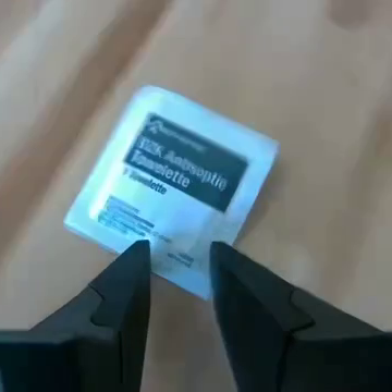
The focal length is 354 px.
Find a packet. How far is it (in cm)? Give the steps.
Pixel: (172, 190)
Endpoints: (101, 150), (244, 222)
Apparent size = √((244 − 101)² + (222 − 150)²) = 160 px
Actual size ≈ 5.2 cm
Distance from the camera = focal length × actual size ÷ apparent size = 354 × 5.2 ÷ 160 = 11.5 cm
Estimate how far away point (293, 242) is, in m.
0.115
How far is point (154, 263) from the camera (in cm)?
10.8
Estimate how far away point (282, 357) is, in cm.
6.2
